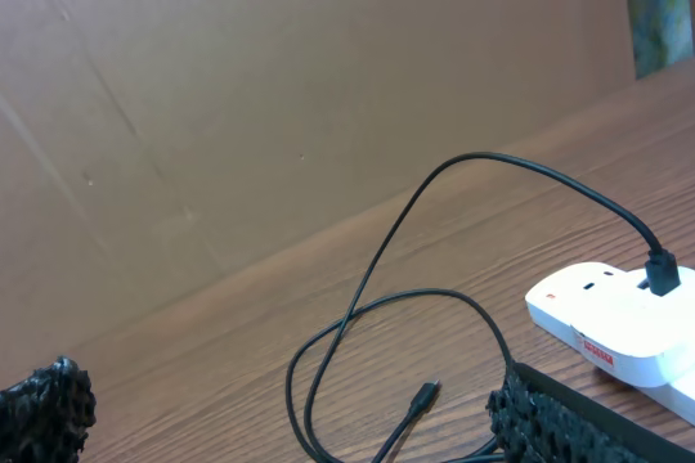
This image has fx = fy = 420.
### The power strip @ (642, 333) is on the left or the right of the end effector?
right

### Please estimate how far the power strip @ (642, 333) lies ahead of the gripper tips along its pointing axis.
4.2 inches

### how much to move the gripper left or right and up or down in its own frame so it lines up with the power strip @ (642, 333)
right by 7.1 inches, then down by 2.8 inches

